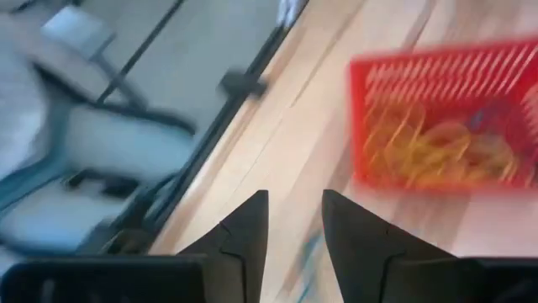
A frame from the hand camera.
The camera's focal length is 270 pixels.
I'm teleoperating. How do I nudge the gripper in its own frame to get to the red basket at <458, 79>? Right 0.148 metres, up 0.034 metres and forward 0.140 metres.
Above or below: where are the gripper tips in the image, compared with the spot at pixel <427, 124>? Below.
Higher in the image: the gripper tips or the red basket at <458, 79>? The red basket at <458, 79>.
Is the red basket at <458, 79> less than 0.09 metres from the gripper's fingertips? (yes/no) No.
